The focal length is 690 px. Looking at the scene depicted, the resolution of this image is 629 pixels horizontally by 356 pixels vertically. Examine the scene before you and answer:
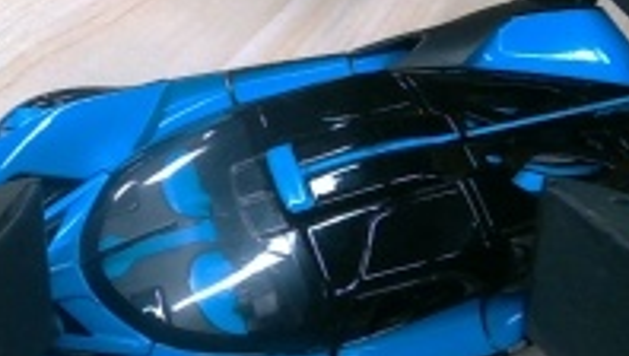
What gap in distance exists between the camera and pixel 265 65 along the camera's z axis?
12.9 cm

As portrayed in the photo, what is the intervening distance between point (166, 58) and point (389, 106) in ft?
0.212

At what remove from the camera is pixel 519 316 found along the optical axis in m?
0.108

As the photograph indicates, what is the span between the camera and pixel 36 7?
15.7 centimetres

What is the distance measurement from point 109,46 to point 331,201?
0.263 ft

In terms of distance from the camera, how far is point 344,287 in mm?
100

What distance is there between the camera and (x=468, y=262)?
104 millimetres

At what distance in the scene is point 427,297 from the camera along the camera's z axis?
0.338 feet

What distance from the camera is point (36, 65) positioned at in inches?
5.85

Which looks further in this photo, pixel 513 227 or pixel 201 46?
pixel 201 46

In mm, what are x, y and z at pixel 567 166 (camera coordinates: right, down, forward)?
(39, -2, 114)

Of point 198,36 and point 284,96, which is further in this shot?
point 198,36

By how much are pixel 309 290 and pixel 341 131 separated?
25mm

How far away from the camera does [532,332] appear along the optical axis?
104mm

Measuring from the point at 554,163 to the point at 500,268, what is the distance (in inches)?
0.80

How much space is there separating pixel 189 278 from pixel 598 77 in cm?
8.3

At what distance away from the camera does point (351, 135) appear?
108 mm

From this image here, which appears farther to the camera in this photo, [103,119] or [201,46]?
[201,46]

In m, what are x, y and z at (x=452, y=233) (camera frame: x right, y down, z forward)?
(0.020, 0.008, 0.104)

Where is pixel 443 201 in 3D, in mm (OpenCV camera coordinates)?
(19, 4, 105)

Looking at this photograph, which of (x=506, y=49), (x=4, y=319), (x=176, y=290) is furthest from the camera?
(x=506, y=49)

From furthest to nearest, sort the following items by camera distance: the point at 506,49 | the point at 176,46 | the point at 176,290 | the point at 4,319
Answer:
the point at 176,46 → the point at 506,49 → the point at 176,290 → the point at 4,319

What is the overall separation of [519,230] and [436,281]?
16 millimetres
